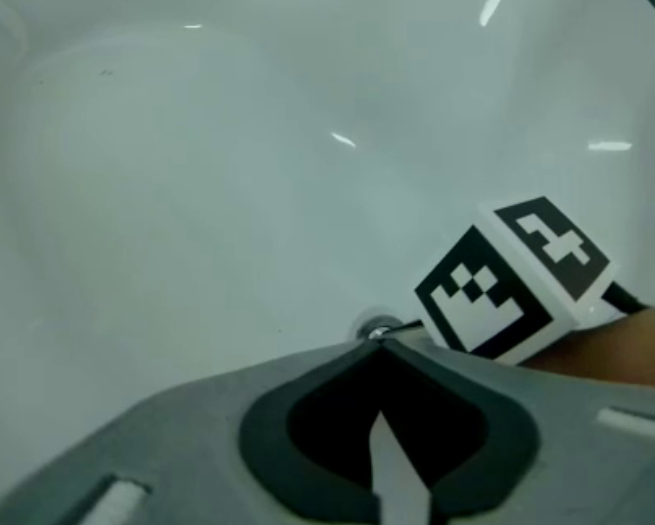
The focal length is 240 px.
What's the depth of the spot at (x=388, y=119) in this frame? Measure in mm. A rough figure will do. Just the number.
Answer:
295
Distance of the spot at (x=284, y=256) from the lens? Measure in mm. A rough figure will do. Just the number.
Answer:
305
Say whether the spot at (x=316, y=269) is located less than 200 millimetres from the camera that shot this. Reply YES or NO.
Answer:
NO
camera to the spot at (x=344, y=196) distance pls
Measure in mm. A rough figure will do. Just the number.
Answer:
321
